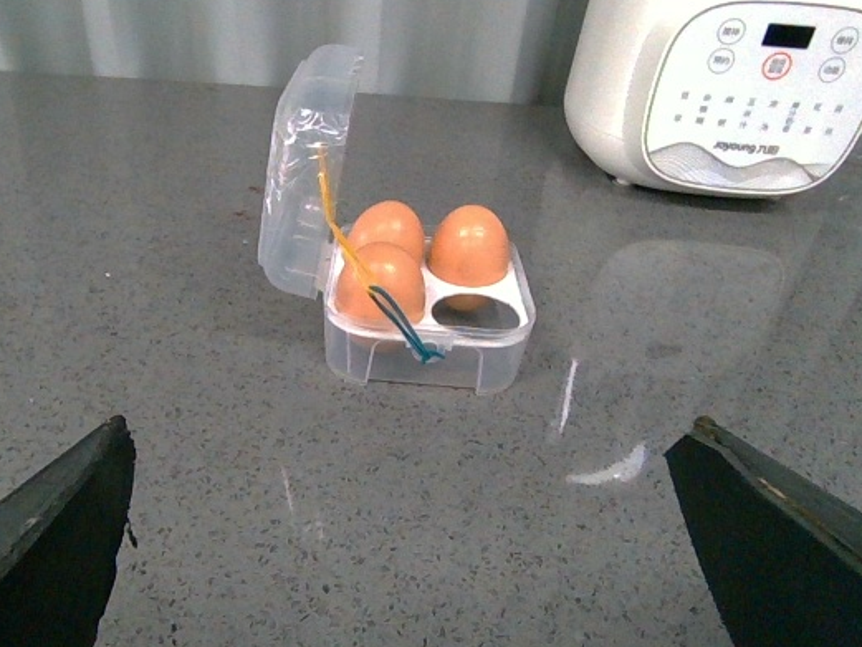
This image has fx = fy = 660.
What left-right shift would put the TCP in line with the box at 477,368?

5.4 cm to the right to line up with the box at 477,368.

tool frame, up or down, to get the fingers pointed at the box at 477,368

To aim directly at the box at 477,368, the end effector must shift, in its own frame, down.

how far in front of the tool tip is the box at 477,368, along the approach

Roughly 17.4 cm ahead of the tips.

